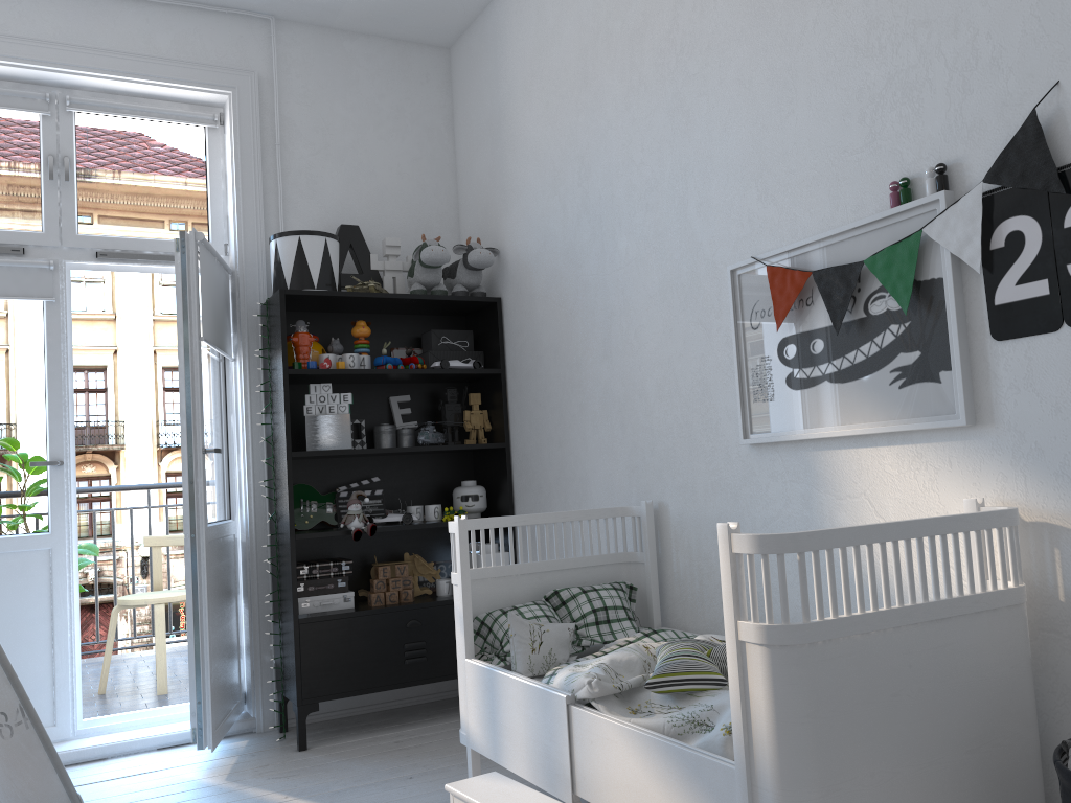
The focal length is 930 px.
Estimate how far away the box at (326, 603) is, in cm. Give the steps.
Opposite edges: (298, 607), (354, 600)
Actual size ≈ 21.7 cm
Size in pixels = √((354 − 298)² + (607 − 600)²) = 56 px
Depth = focal length × actual size / size in pixels = 930 × 21.7 / 56 = 360.4 cm
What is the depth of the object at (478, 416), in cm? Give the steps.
Opposite edges: (475, 393), (477, 443)
Actual size ≈ 21.5 cm
Size in pixels = √((477 − 475)² + (443 − 393)²) = 50 px
Depth = focal length × actual size / size in pixels = 930 × 21.5 / 50 = 399.9 cm
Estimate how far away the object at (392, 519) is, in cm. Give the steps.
Opposite edges: (370, 518), (413, 518)
Actual size ≈ 17.1 cm
Size in pixels = 413 − 370 = 43 px
Depth = focal length × actual size / size in pixels = 930 × 17.1 / 43 = 369.8 cm
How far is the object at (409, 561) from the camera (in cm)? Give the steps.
Opposite edges: (358, 593), (439, 571)
Actual size ≈ 34.0 cm
Size in pixels = √((439 − 358)² + (593 − 571)²) = 84 px
Depth = focal length × actual size / size in pixels = 930 × 34.0 / 84 = 376.4 cm
